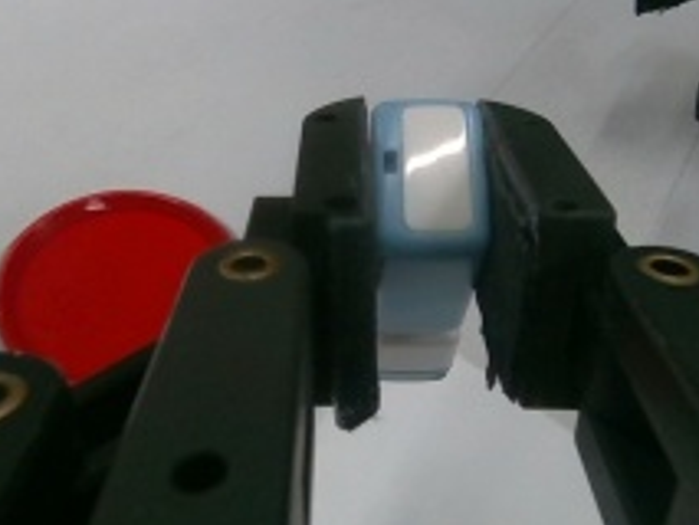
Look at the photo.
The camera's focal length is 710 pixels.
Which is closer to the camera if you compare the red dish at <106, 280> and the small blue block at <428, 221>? the small blue block
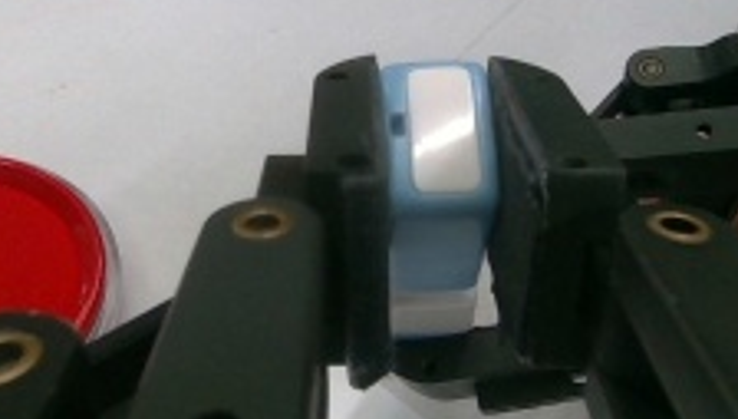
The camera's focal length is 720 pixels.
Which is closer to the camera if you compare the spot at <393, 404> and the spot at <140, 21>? the spot at <393, 404>
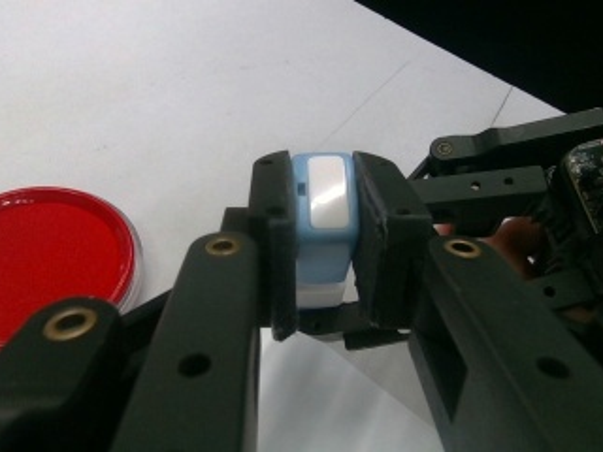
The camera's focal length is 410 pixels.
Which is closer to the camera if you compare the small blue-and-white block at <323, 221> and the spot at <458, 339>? the spot at <458, 339>
